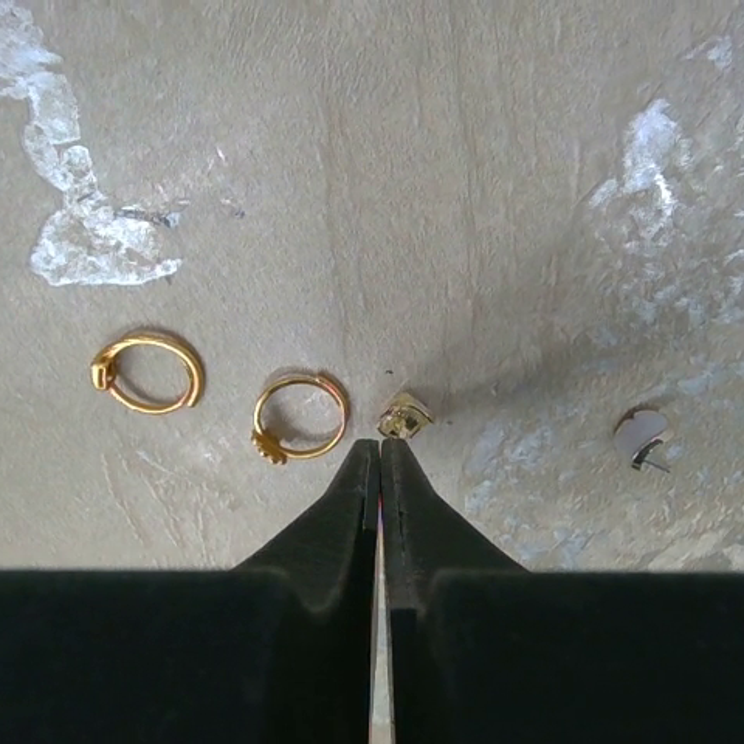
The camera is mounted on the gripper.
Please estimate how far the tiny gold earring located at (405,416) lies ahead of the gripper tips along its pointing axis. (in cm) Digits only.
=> 0.9
